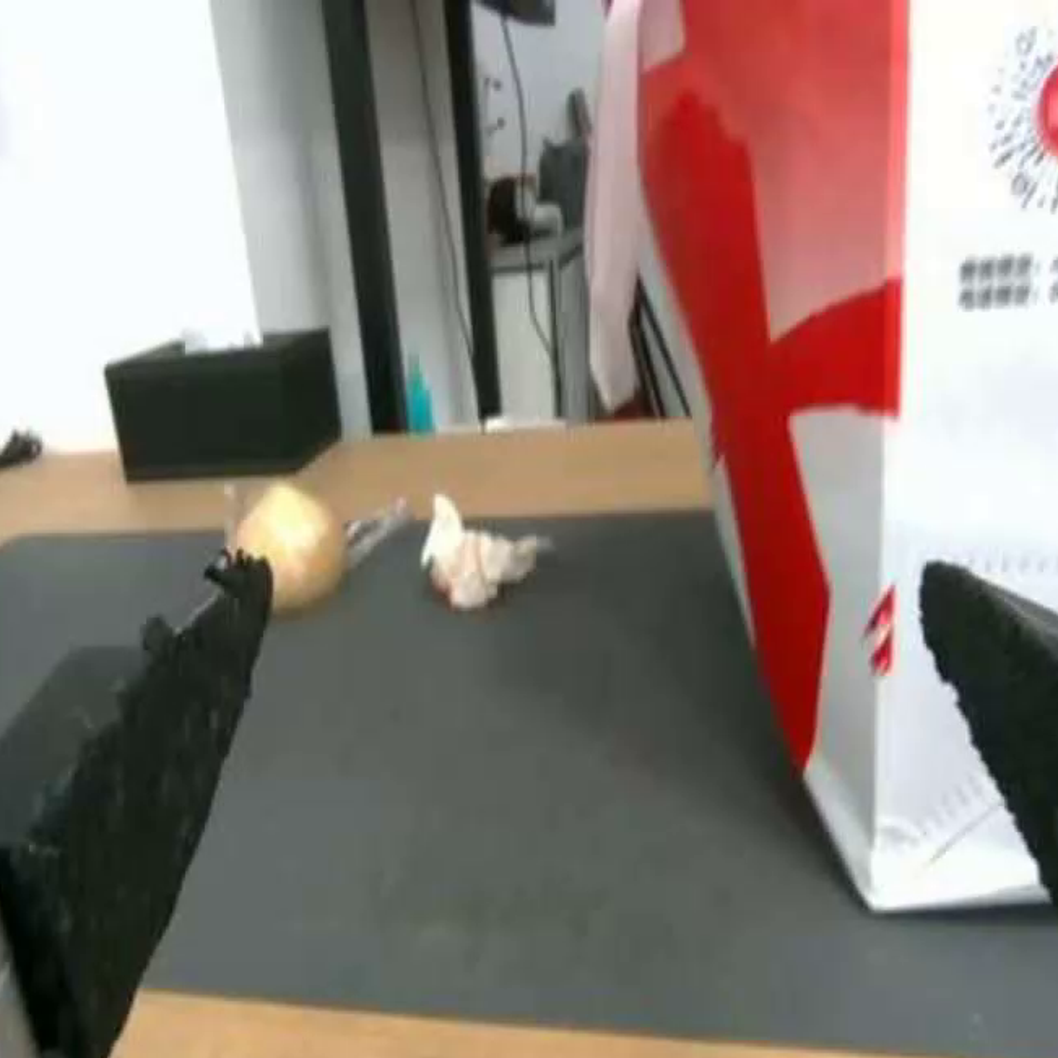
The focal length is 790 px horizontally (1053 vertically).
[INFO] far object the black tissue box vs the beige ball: black tissue box
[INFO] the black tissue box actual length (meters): 0.227
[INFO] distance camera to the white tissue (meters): 0.504
